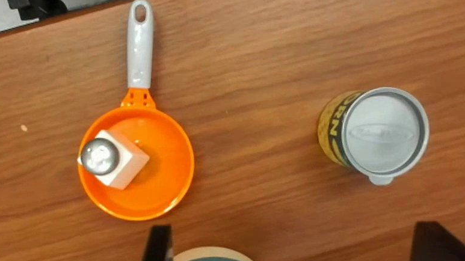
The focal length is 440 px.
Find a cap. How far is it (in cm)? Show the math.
Pixel: (100, 157)
Edge pixels: (89, 142), (111, 172)
Apparent size = sqrt((111 - 89)^2 + (172 - 142)^2) = 37 px
True size ≈ 2.5 cm
Depth = focal length * true size / apparent size = 440 * 2.5 / 37 = 29.7 cm
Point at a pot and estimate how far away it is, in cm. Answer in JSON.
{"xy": [163, 168], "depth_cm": 36.5}
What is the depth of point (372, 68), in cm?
36.6
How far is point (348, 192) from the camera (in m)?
0.385
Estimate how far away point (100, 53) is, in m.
0.354
